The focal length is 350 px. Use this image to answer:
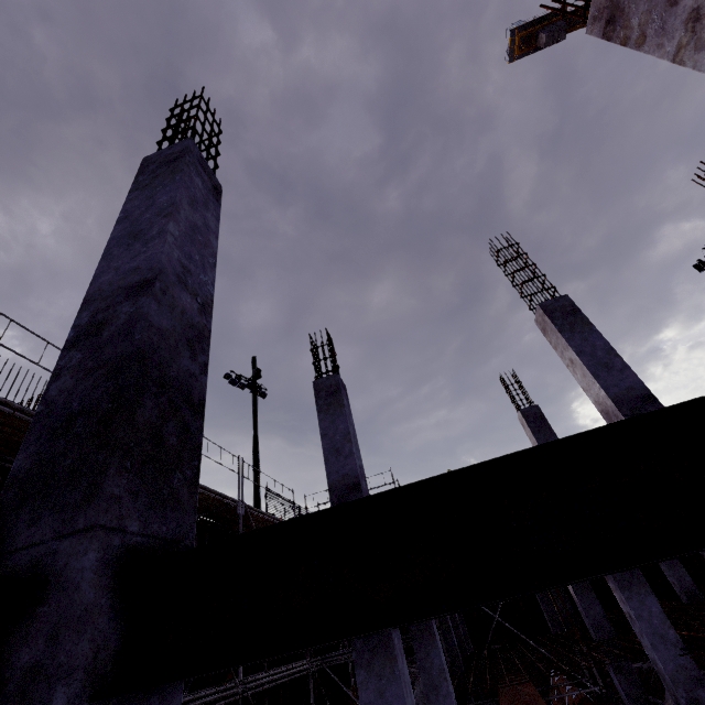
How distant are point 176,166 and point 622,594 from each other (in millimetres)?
11765

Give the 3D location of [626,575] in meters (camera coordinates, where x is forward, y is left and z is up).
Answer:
(8.24, -6.40, -5.22)

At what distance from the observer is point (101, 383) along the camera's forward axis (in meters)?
1.87

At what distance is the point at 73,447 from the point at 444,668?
33.4ft

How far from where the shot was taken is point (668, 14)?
296 centimetres

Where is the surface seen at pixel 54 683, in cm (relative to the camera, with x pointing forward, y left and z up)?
(110, 93, -103)

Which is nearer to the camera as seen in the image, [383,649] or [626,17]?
[626,17]

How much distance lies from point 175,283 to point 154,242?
15.7 inches

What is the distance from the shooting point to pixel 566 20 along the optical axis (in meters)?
41.9

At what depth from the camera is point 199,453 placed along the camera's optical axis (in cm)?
216

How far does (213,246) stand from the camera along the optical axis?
3.43 m

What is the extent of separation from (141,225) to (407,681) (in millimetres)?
6405

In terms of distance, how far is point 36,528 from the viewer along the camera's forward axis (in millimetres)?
1460

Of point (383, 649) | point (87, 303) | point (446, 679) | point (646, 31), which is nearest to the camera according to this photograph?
point (87, 303)

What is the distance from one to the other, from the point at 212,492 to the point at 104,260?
820 centimetres

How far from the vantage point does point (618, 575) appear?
27.2ft

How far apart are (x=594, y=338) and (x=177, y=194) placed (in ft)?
22.8

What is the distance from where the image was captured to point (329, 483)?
6.39 metres

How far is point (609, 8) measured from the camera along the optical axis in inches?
136

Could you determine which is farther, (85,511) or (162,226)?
(162,226)

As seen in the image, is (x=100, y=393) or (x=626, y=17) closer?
(x=100, y=393)

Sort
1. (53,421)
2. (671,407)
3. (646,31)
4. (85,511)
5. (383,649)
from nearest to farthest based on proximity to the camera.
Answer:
1. (671,407)
2. (85,511)
3. (53,421)
4. (646,31)
5. (383,649)

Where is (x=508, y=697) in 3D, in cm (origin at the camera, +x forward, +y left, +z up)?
(938, -415, -918)
